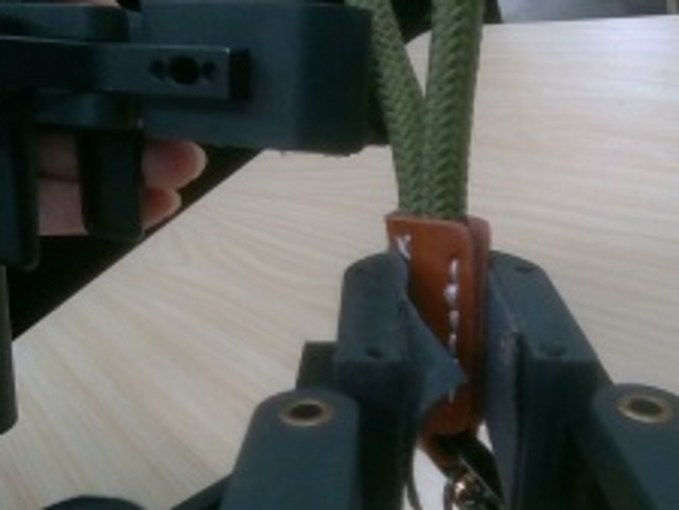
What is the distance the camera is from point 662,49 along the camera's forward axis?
436 mm

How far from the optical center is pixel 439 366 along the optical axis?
3.41 inches

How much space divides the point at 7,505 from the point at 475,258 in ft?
1.131

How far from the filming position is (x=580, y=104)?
0.424 meters

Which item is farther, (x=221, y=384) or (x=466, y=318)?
(x=221, y=384)

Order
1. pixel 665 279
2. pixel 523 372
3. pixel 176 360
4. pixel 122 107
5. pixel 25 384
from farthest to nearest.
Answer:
pixel 25 384
pixel 176 360
pixel 665 279
pixel 122 107
pixel 523 372

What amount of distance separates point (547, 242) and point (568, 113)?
134mm

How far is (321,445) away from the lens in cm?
6.3

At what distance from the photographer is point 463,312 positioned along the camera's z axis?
89mm

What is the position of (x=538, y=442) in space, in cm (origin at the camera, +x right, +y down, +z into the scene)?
(2.3, 2.2, 7.4)

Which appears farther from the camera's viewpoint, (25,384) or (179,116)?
(25,384)

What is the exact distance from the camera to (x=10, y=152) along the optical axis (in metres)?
0.142

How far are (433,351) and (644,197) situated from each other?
281 mm

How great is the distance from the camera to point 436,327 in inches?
3.61

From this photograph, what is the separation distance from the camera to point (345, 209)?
1.448ft

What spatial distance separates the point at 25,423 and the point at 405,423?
0.386 metres

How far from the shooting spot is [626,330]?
0.265 metres

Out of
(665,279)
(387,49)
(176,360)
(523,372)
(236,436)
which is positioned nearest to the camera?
(523,372)

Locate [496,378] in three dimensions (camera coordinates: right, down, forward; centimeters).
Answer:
(2.1, 1.6, 8.4)

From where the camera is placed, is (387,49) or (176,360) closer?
(387,49)

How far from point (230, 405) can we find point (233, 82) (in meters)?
0.248

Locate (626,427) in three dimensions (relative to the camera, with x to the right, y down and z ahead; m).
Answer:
(0.029, 0.017, 0.064)

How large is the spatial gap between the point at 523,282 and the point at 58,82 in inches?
3.58
